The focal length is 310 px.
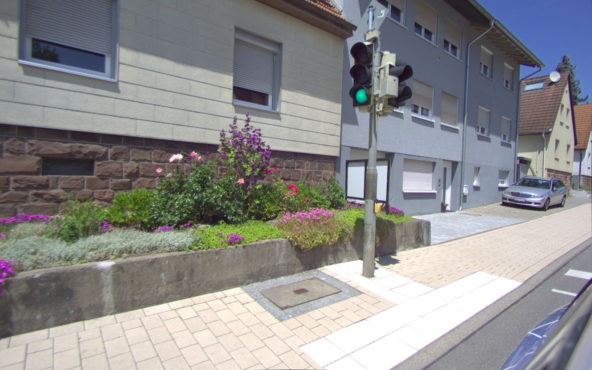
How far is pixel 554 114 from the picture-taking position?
22.1 m

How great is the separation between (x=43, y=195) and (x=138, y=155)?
56.0 inches

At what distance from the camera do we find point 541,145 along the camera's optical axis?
870 inches

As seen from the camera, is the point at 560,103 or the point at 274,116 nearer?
the point at 274,116

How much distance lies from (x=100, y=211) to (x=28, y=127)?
1614 mm

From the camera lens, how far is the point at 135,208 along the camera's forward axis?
416 cm

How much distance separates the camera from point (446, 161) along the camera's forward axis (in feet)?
42.2

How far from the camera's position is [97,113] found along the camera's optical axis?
4.88 metres

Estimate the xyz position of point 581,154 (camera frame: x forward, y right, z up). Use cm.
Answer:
(3073, 2907, 256)

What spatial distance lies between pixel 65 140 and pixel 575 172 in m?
41.6

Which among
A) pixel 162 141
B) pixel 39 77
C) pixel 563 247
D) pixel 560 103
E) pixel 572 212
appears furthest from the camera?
pixel 560 103

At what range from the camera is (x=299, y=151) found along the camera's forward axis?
24.5ft

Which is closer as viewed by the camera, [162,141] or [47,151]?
[47,151]

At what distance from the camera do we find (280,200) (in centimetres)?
540

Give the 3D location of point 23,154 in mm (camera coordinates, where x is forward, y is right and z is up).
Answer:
(4373, -3830, 376)

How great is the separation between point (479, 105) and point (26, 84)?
1584 cm

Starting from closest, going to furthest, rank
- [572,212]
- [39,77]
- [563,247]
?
[39,77], [563,247], [572,212]

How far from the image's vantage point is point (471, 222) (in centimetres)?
984

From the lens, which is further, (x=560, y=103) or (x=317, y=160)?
(x=560, y=103)

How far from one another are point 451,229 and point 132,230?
790 cm

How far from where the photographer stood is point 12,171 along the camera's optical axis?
14.1 feet

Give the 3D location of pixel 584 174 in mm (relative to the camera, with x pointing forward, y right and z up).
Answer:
(30515, 29190, 660)

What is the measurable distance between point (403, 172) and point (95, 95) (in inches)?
352
